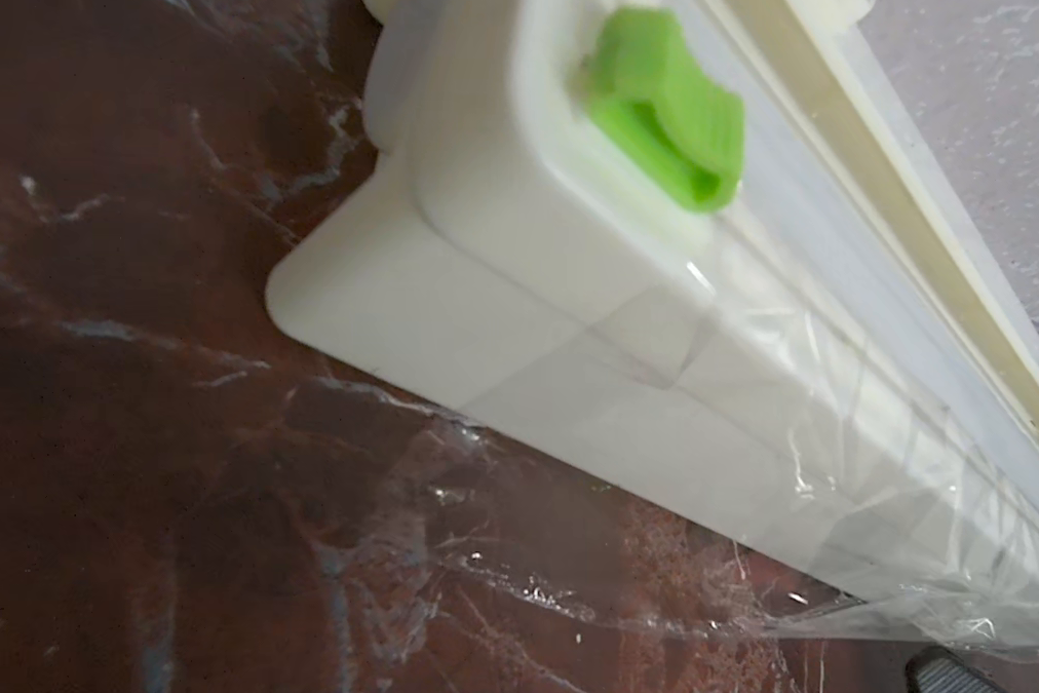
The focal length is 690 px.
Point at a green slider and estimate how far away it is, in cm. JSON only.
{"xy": [670, 117], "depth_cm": 7.4}
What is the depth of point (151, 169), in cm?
11.6
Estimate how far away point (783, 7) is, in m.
0.129
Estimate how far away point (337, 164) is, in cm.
14.2
